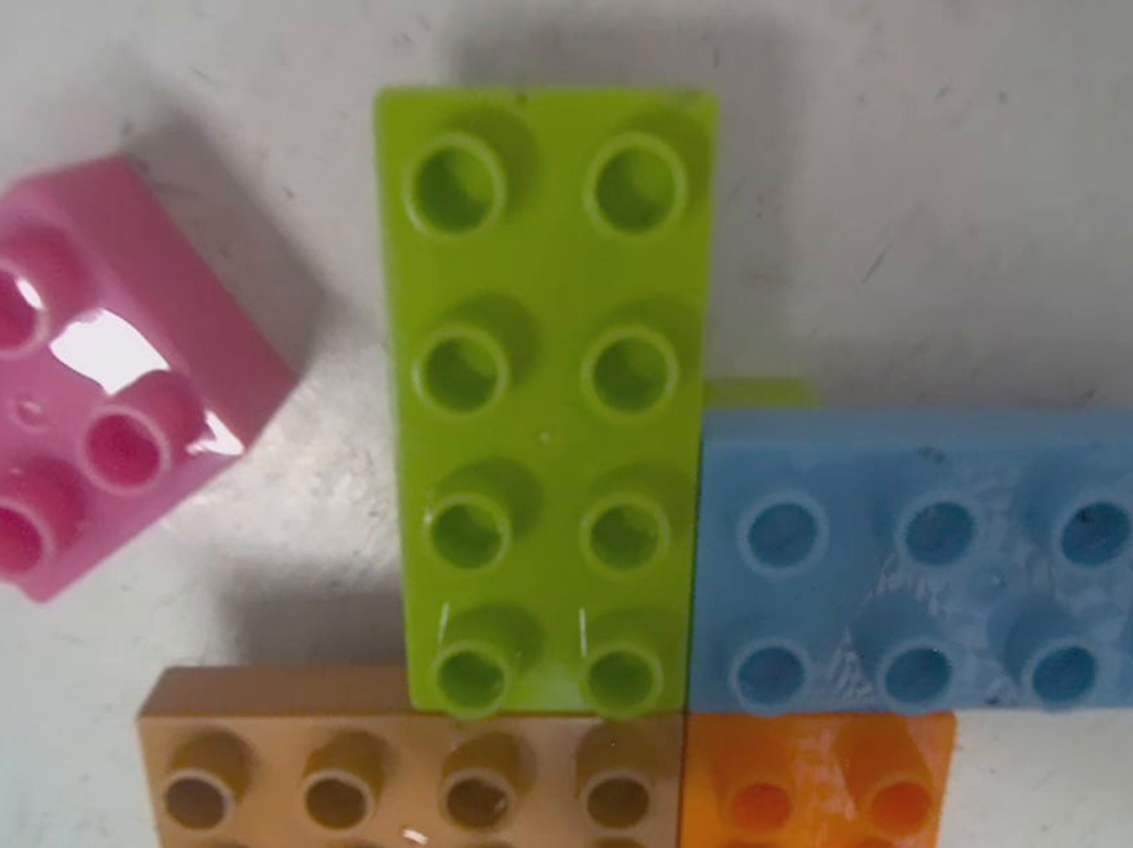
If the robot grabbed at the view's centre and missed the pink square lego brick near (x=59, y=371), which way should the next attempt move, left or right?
left
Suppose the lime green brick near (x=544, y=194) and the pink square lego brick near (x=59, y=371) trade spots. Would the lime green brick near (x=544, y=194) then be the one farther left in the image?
yes
